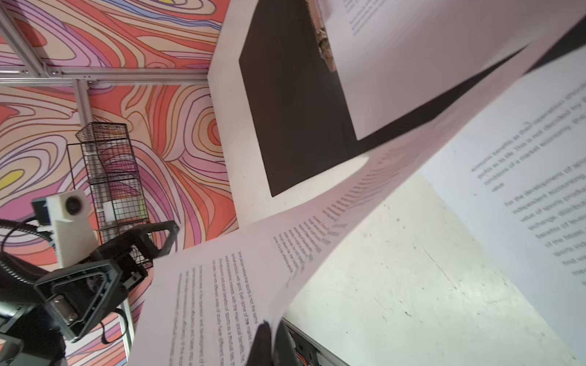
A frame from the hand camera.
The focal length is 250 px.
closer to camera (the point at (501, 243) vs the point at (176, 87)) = the point at (501, 243)
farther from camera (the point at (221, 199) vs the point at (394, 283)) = the point at (221, 199)
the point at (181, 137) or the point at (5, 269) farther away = the point at (181, 137)
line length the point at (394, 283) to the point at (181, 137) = 760 mm
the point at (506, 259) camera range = 201 mm
